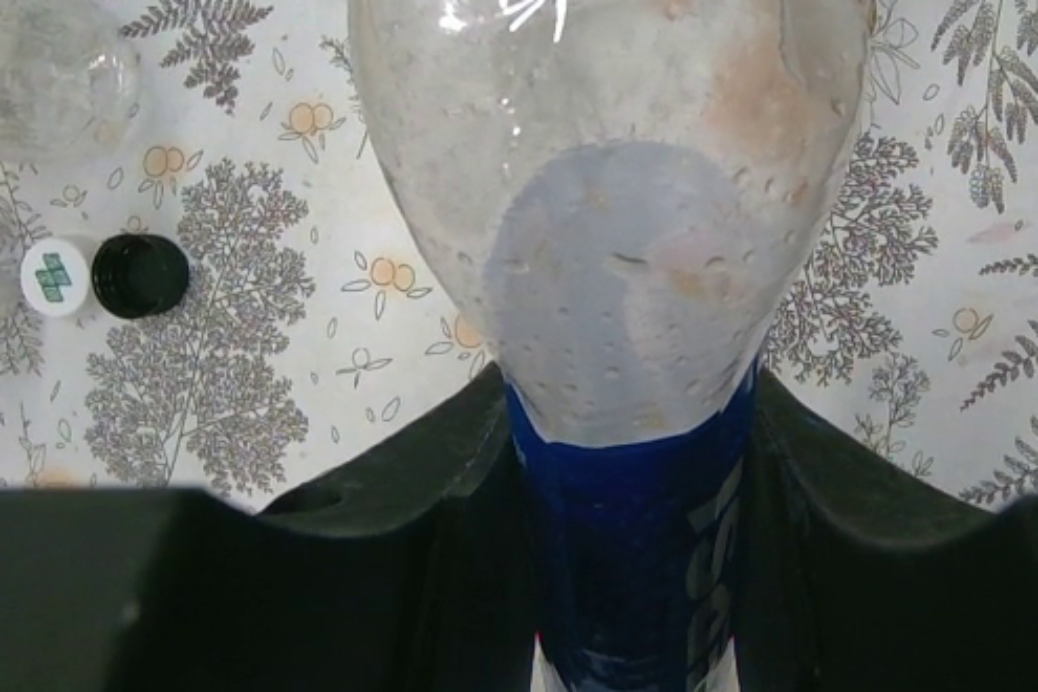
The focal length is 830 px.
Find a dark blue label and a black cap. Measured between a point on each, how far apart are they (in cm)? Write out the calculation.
Dark blue label: pixel (630, 521), depth ≈ 8.9 cm
Black cap: pixel (141, 273), depth ≈ 29.5 cm
Difference across the image ≈ 18.1 cm
Depth difference = 29.5 - 8.9 = 20.6 cm
Straight-line distance = √(difference across the image² + depth difference²) = √(18.1² + 20.6²) = 27.4 cm
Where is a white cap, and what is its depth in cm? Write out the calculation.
Pixel: (57, 265)
Opposite edges: (54, 317), (58, 238)
Apparent size = √((58 - 54)² + (317 - 238)²) = 79 px
Real size ≈ 2.9 cm
Depth = focal length · real size / apparent size = 830 · 2.9 / 79 = 30.5 cm
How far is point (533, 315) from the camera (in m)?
0.08
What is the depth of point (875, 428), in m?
0.26
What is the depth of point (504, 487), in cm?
9.4
